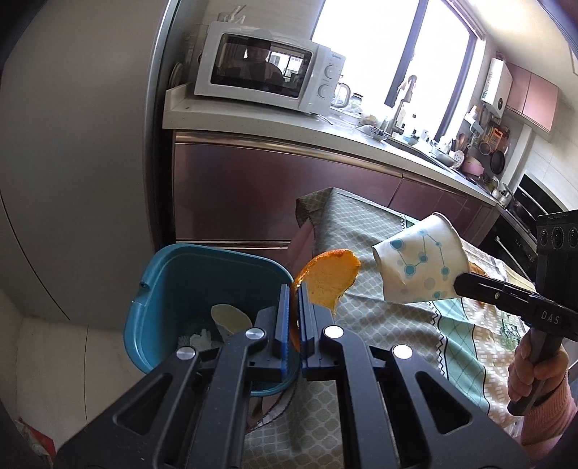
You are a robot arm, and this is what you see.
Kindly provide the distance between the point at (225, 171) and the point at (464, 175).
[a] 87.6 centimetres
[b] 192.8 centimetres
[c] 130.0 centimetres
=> b
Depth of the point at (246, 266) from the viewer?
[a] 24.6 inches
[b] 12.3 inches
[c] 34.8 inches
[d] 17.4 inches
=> b
